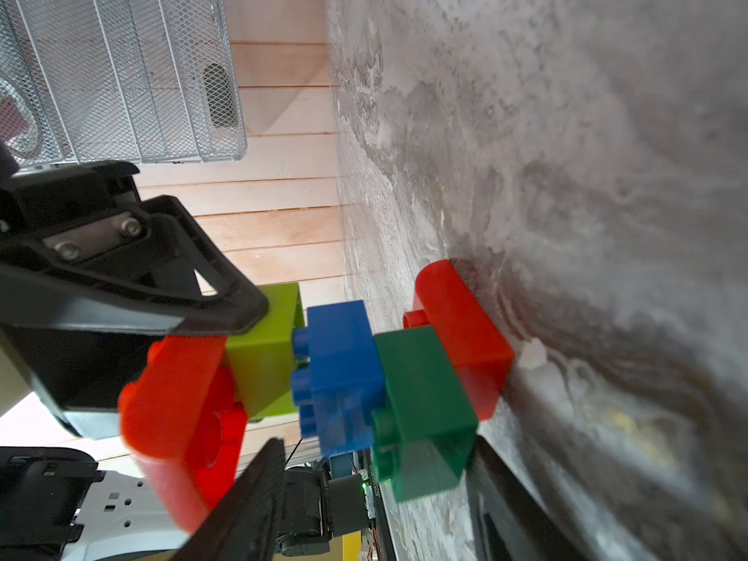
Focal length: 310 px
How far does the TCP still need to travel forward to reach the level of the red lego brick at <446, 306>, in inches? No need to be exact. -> 1 inch
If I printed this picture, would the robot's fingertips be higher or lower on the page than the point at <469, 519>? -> higher
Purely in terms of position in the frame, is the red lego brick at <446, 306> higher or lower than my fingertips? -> higher
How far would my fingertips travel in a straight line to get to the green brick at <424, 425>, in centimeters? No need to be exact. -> 3 centimeters
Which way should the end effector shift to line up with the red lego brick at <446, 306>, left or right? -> right
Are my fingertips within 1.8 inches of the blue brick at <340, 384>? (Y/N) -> Y
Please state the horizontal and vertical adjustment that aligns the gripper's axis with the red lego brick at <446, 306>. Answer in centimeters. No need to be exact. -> right by 2 centimeters; up by 3 centimeters
